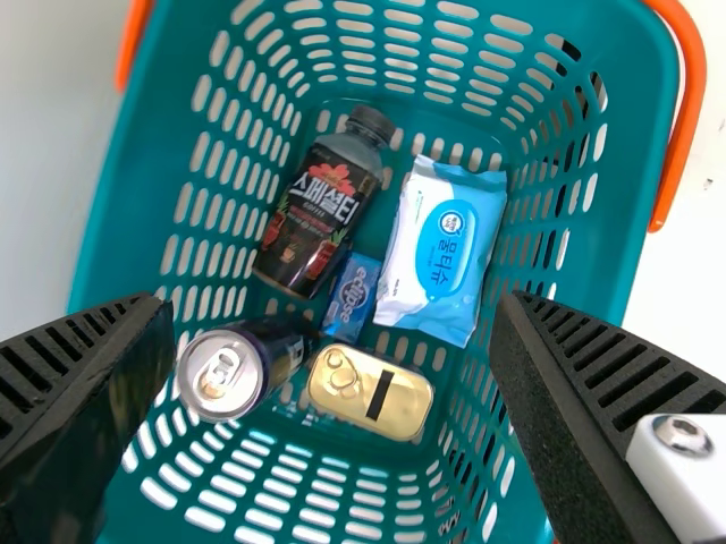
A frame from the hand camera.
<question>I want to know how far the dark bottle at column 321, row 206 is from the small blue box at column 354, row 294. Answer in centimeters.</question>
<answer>8.6 centimeters.</answer>
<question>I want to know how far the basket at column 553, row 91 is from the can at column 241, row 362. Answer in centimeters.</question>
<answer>26.7 centimeters.</answer>
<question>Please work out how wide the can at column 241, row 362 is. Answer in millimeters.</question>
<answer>51 millimeters.</answer>
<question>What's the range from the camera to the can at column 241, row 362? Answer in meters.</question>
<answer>0.262 meters.</answer>
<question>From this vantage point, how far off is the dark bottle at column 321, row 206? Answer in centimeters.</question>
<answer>34.3 centimeters.</answer>
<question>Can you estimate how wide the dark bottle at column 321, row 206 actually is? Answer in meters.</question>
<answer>0.060 meters.</answer>
